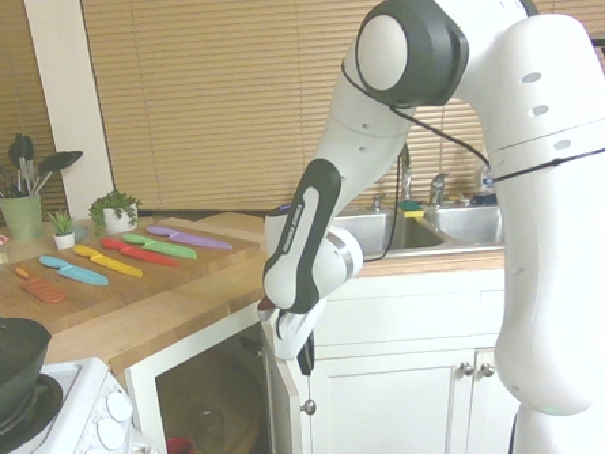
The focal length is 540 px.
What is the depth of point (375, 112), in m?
0.656
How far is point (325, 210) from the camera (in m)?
0.724
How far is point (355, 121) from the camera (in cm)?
67.3
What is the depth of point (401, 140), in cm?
69.9
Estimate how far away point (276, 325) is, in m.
0.924
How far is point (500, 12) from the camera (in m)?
0.538
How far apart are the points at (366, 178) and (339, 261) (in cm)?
16.7
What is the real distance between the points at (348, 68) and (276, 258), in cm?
28.5
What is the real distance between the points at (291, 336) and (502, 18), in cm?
57.2
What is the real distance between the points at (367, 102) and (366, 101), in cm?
0.2
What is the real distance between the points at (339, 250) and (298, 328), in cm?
18.9
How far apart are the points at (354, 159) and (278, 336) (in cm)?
35.6
